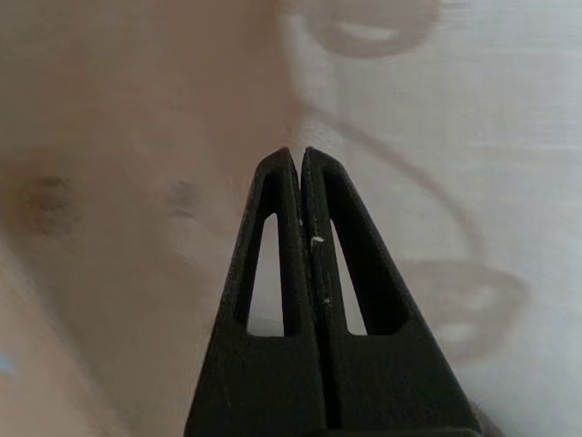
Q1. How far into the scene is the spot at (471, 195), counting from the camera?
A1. 25.9 cm

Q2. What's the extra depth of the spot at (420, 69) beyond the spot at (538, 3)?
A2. 3.1 cm

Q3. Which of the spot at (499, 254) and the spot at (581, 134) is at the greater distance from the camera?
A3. the spot at (499, 254)

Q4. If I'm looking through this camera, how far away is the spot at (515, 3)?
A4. 18.6 cm

